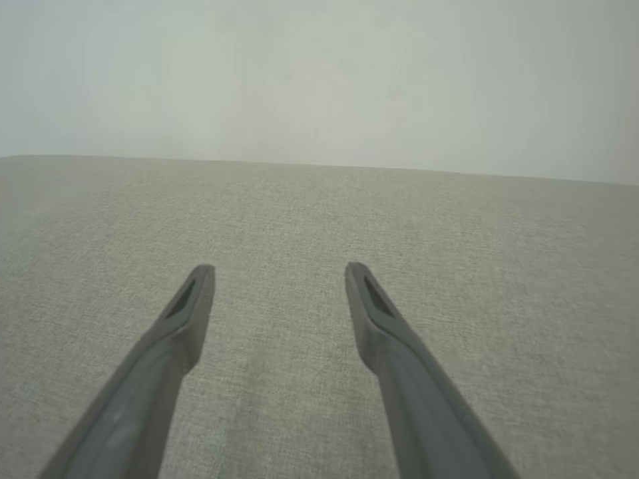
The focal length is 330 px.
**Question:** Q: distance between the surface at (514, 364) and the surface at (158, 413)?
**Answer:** 17.5 centimetres

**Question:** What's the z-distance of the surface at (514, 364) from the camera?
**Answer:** 17.1 centimetres

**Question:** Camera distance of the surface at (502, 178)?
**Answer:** 38.3 centimetres

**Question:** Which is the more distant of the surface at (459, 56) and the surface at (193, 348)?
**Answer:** The surface at (459, 56)

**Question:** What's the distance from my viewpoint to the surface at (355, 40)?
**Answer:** 51.3 centimetres

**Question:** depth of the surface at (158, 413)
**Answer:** 6.3 centimetres

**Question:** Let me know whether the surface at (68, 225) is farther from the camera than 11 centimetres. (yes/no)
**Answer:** Yes

